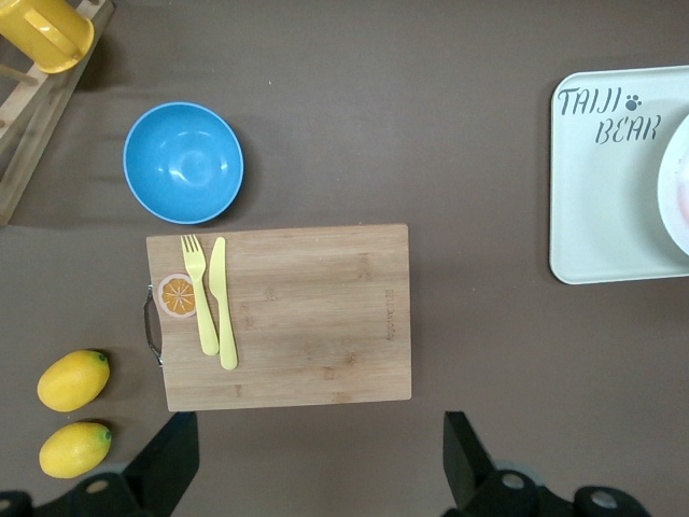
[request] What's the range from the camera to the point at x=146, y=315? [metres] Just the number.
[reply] 0.545
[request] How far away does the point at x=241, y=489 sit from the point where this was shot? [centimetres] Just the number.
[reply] 59.0
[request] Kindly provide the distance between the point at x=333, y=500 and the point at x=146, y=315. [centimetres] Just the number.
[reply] 36.9
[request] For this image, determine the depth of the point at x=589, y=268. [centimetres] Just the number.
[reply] 55.1
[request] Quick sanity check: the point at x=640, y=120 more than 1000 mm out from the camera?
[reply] No
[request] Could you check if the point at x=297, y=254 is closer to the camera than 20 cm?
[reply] No
